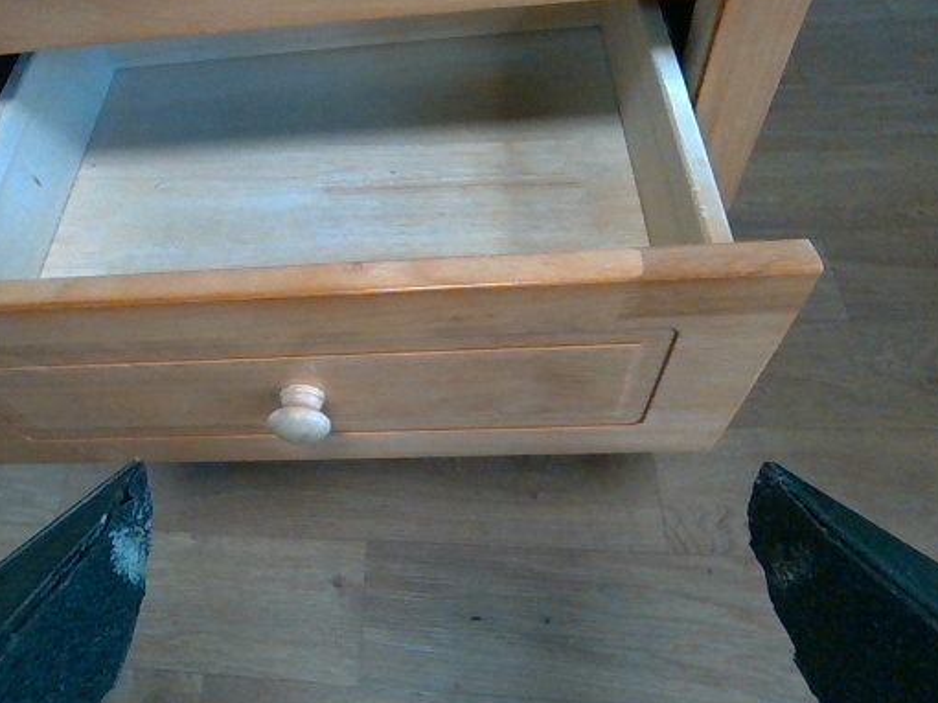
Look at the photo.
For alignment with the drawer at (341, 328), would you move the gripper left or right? left
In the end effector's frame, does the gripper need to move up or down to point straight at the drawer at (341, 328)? down
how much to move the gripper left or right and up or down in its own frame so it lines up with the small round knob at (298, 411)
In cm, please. 4.0 to the left, 11.4 down
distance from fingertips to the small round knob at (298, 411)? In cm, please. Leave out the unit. 20.4
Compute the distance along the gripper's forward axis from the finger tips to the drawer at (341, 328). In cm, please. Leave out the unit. 15.0
